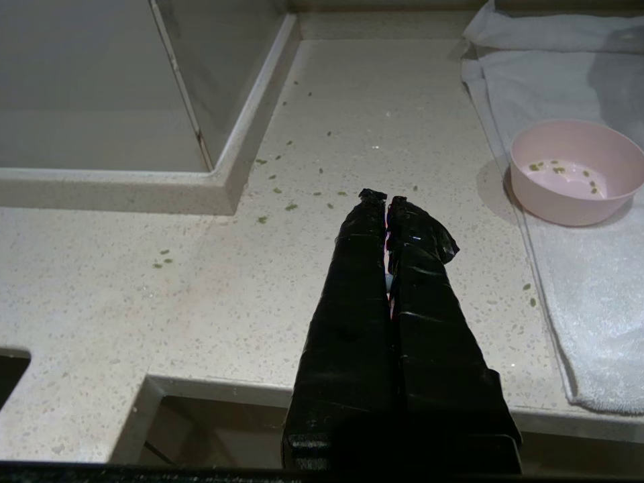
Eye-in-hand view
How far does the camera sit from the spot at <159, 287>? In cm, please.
39.8
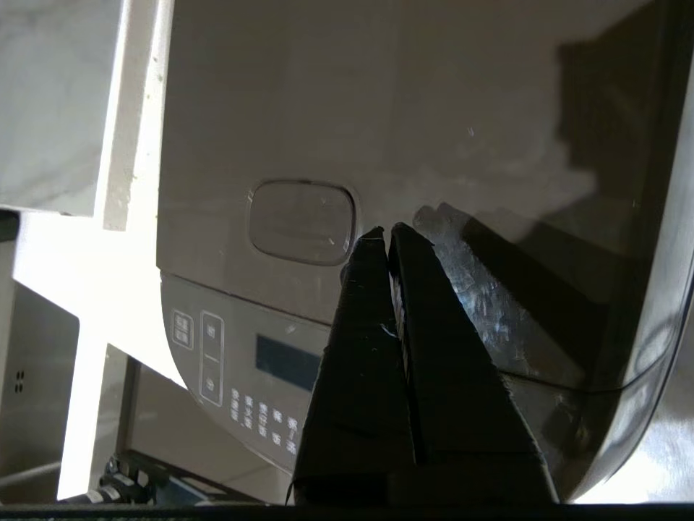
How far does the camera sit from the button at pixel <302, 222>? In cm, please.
19.0
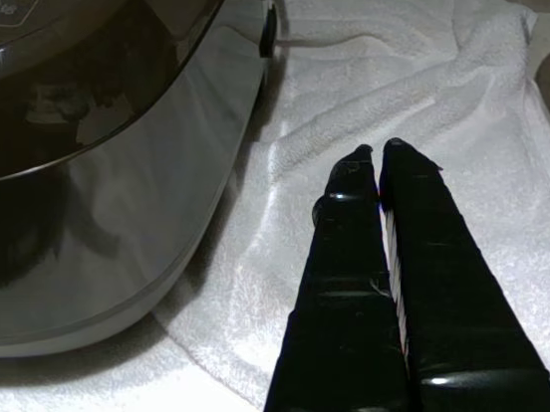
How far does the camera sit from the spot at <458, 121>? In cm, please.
45.6
